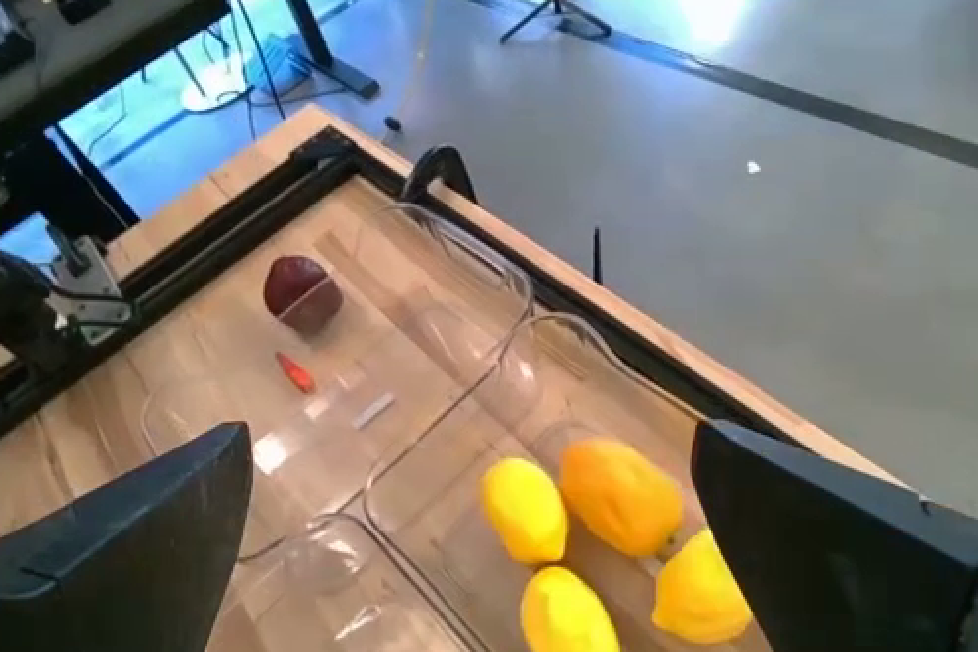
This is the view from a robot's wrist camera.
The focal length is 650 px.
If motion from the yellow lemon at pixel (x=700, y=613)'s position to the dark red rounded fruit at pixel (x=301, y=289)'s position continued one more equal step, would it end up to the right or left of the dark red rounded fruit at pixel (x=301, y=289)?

left

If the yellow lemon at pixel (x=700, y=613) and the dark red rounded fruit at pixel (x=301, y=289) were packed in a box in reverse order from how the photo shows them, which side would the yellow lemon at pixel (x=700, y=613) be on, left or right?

left

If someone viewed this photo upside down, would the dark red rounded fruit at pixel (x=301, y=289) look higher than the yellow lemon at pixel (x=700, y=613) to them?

no

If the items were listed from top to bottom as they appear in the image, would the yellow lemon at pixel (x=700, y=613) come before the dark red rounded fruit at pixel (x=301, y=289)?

no

